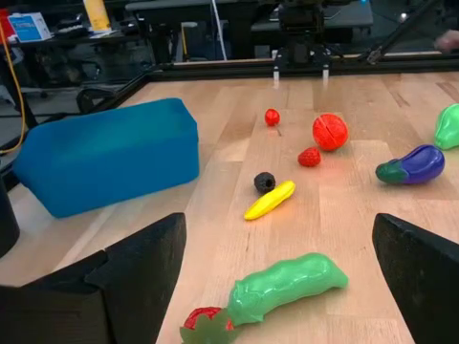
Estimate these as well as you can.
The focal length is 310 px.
(1) After a horizontal flip (left swapped with right), which half of the image would the blue tupperware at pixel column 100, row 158 be in, right or left?
Solution: right
(2) To look directly at the blue tupperware, should a person facing the camera head-on turn left or right?
Solution: right
